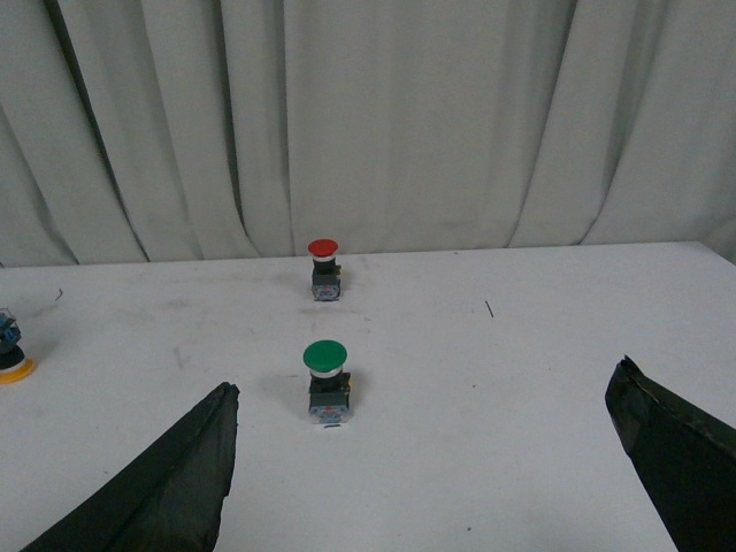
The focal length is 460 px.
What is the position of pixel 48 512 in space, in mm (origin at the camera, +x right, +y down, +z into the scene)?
(-254, 183, 359)

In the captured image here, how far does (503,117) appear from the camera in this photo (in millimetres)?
589

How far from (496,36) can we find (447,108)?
0.095 meters

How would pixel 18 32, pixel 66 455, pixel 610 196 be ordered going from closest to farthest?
1. pixel 66 455
2. pixel 18 32
3. pixel 610 196

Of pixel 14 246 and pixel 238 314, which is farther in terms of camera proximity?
pixel 14 246

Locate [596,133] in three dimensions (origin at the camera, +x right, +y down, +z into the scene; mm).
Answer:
(299, -195, 599)

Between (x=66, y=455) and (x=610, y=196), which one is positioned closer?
(x=66, y=455)

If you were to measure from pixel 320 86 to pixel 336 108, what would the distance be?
0.106 ft

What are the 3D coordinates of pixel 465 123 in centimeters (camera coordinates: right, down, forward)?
(12.3, -20.3, 58.6)

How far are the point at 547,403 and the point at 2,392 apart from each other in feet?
1.829

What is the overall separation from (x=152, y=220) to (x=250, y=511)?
0.463 meters

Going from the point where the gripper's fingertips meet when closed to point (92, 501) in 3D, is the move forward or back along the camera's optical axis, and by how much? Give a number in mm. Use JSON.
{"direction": "back", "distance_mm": 34}

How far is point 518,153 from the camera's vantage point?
0.619 metres

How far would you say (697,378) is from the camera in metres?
0.467

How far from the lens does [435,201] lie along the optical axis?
65.7cm

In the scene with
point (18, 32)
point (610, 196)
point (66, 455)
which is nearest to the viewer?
point (66, 455)

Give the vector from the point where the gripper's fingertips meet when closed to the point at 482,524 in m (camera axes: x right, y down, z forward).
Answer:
(0.077, 0.160, 0.241)

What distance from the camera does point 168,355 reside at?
20.37 inches

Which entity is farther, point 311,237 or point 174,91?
point 311,237

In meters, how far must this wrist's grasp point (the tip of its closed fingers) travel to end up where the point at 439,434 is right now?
0.340

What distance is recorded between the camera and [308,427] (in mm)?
424

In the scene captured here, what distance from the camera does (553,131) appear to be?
23.29 inches

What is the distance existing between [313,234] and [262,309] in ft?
0.502

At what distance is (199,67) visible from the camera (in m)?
0.536

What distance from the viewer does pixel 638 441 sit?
91 mm

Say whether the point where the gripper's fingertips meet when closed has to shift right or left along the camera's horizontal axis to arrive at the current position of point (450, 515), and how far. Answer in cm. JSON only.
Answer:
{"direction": "right", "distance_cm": 5.4}

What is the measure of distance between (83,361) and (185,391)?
142mm
